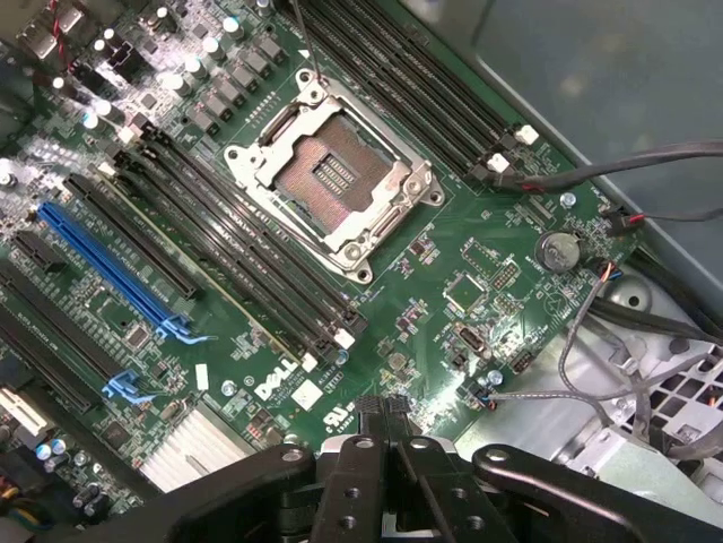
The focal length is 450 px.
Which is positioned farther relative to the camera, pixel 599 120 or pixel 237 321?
pixel 237 321

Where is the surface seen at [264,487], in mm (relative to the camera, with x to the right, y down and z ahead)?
(-19, 43, 90)

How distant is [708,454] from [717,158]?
0.110 meters

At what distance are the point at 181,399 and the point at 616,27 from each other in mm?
254

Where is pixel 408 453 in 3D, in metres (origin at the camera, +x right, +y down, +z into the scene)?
(0.012, 0.042, 0.107)

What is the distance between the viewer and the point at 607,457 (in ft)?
0.508

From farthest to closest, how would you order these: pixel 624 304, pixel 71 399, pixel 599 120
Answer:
pixel 624 304 → pixel 71 399 → pixel 599 120

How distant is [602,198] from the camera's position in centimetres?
23.6

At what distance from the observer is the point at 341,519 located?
0.074 metres

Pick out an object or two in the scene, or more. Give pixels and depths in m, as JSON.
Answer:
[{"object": "empty CPU socket", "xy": [328, 170], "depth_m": 0.234}]

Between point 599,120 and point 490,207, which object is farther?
point 490,207

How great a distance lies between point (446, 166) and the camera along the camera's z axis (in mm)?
235

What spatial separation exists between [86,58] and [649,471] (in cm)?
32.2

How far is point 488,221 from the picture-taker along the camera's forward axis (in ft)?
0.773

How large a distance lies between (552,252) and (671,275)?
80mm

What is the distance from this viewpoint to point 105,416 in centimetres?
23.9

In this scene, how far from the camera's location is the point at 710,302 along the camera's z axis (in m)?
0.243

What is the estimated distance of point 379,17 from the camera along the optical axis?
0.233 m
